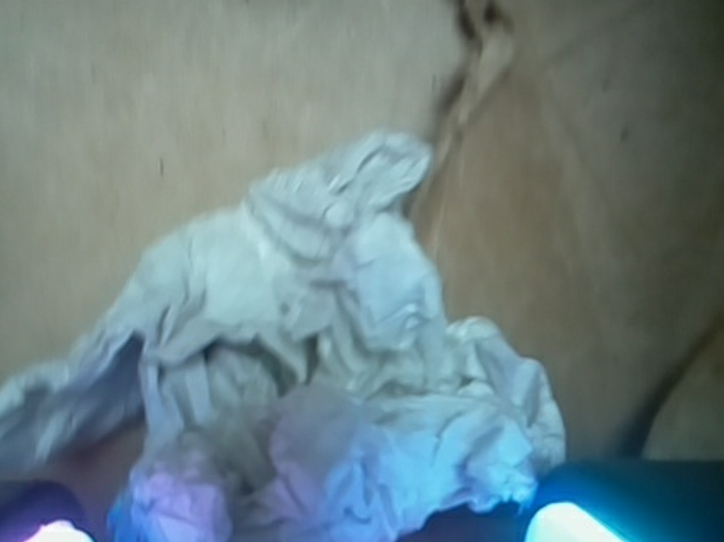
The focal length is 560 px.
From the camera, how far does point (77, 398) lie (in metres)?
0.081

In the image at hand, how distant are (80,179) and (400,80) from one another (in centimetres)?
5.4

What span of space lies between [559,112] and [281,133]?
0.047 meters

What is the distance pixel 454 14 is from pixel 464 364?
57 millimetres

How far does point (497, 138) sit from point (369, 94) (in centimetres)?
2.2

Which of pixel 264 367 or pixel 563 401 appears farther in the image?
pixel 563 401

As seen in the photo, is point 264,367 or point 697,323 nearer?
point 264,367

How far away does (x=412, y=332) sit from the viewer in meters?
0.086

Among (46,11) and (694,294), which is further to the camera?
(694,294)

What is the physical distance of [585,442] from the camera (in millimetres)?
101

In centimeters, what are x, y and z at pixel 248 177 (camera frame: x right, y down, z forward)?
(-1.8, -1.5, 9.1)

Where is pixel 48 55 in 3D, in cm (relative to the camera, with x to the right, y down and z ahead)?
(-4.8, -3.4, 8.3)

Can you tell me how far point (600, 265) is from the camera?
102 mm

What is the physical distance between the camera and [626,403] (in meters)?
0.103

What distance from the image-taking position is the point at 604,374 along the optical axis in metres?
0.102

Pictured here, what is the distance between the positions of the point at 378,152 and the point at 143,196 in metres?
0.038

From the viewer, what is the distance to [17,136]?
82 millimetres

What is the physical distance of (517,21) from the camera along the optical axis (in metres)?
0.096

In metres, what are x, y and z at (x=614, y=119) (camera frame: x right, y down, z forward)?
(0.043, -0.026, 0.101)

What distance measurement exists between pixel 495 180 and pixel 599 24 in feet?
0.103

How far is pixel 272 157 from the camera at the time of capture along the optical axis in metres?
0.091
